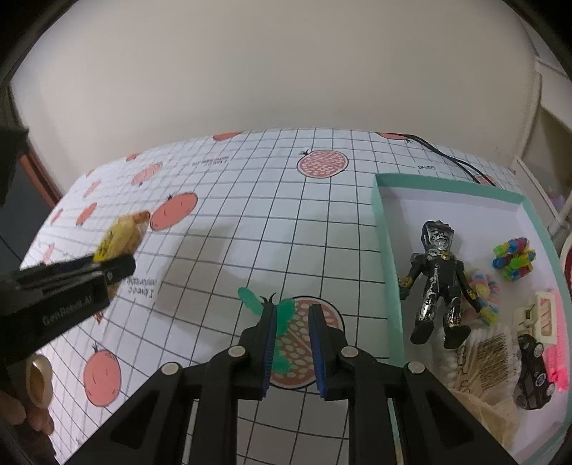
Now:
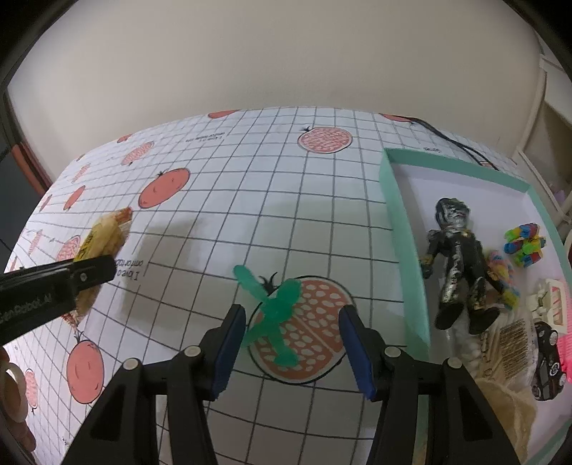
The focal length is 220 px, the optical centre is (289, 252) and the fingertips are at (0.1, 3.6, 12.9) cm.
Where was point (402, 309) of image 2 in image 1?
[386, 325]
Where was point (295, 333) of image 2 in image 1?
[290, 346]
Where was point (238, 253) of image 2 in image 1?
[242, 275]
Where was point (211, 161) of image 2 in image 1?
[216, 186]
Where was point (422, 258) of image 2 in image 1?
[402, 280]
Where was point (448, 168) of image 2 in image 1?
[439, 187]
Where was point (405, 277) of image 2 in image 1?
[389, 297]
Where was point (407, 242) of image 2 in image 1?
[389, 265]
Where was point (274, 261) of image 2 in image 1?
[273, 283]
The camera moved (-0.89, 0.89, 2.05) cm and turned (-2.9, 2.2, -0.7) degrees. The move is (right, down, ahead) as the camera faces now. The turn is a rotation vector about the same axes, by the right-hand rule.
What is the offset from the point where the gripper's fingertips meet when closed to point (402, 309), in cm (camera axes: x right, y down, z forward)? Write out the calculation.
Match in image 1: (386, 325)
Lens distortion: large, but it mostly cancels out here
Without the rotation = (386, 325) rotated by (2.9, -2.2, 0.7) degrees = (374, 313)
Shift in x = 374 - 402 = -28 px
Pixels from centre = 374 - 289 = 85 px
Depth = (focal length * move right - pixels from centre * move ahead) / shift = (220 * (-0.89) - 85 * 2.05) / (-28) = (-195.8 - 174.25) / (-28) = -370.05 / (-28) = 13.2 cm
Right of the camera ~ 7.7 cm
Down from the camera ~ 3.9 cm
From the fingertips = (right, down, depth) - fingertips = (7.7, 3.9, 13.2) - (0.1, 3.6, 12.9) = (7.6, 0.3, 0.3) cm
Would the fingertips close on that exact spot? no
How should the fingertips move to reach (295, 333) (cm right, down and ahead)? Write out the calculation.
Match in image 1: (290, 346)
Lens distortion: small
Without the rotation = (290, 346) rotated by (2.9, -2.2, 0.7) degrees = (281, 333)
Shift in x = 281 - 295 = -14 px
Pixels from centre = 281 - 289 = -8 px
Depth = (focal length * move right - pixels from centre * move ahead) / shift = (220 * (-0.89) - (-8) * 2.05) / (-14) = (-195.8 - (-16.4)) / (-14) = -179.4 / (-14) = 12.8 cm
Right of the camera ~ 0.3 cm
Down from the camera ~ 5.0 cm
From the fingertips = (right, down, depth) - fingertips = (0.3, 5.0, 12.8) - (0.1, 3.6, 12.9) = (0.2, 1.4, -0.1) cm
Would the fingertips close on that exact spot? maybe
